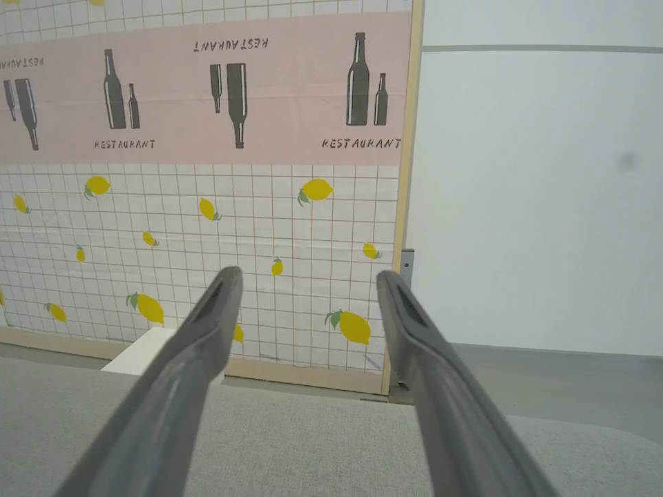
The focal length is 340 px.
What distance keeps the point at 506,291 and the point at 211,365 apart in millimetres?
1069

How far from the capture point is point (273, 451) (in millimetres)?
328

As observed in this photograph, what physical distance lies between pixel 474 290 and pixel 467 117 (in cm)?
47.3

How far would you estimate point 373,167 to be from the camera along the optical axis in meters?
0.774

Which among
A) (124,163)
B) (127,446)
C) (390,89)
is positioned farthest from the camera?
(124,163)

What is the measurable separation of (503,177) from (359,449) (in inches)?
32.04

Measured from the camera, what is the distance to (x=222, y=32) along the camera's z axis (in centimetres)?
72.1

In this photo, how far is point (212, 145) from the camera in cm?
79.2

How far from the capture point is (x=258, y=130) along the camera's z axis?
0.775 metres

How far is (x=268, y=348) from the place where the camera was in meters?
0.926

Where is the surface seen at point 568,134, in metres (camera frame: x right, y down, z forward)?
(0.584, -0.283, 0.888)

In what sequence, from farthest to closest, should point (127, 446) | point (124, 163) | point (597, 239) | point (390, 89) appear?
point (597, 239) → point (124, 163) → point (390, 89) → point (127, 446)

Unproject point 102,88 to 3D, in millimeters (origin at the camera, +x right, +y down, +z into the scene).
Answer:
(-554, -390, 769)

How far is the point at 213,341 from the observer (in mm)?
81

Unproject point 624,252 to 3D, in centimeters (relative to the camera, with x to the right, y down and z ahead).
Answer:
(76.8, 1.2, 95.2)

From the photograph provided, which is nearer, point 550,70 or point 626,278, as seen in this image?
point 550,70

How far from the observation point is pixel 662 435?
0.831 metres

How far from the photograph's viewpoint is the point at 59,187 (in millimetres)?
852

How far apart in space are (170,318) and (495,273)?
922 millimetres

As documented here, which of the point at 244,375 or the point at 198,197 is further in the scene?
the point at 244,375

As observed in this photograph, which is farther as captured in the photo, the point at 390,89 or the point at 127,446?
the point at 390,89

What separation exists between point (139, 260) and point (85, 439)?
2.163 ft

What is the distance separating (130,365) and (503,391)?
0.975 m
